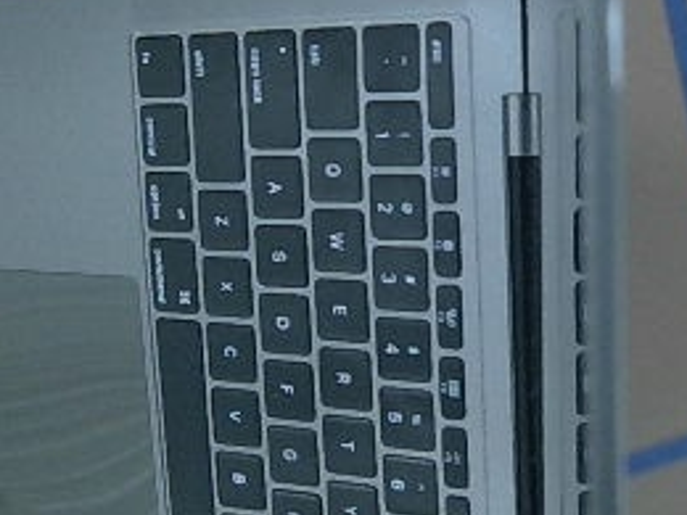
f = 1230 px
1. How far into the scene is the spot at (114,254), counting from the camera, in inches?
13.9 in
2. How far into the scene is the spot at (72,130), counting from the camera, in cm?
35.2 cm
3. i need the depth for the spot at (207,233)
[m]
0.339 m
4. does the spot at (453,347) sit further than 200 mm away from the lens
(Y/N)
Y
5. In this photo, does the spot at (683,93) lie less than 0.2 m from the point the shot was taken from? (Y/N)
N
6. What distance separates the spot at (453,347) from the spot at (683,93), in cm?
18.1 cm
